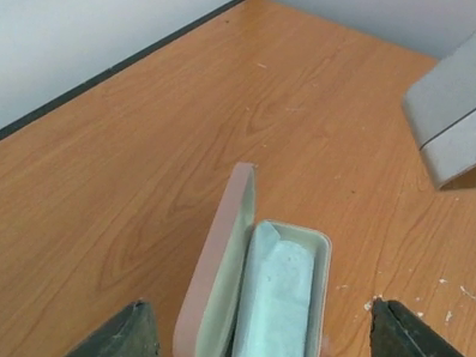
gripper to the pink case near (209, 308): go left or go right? left
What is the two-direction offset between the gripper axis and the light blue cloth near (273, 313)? right 0.009 metres, then down 0.184 metres
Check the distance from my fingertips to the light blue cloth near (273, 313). approximately 0.274 metres
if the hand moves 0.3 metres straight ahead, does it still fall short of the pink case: no
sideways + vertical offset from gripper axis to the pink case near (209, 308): left 0.031 metres, then down 0.124 metres
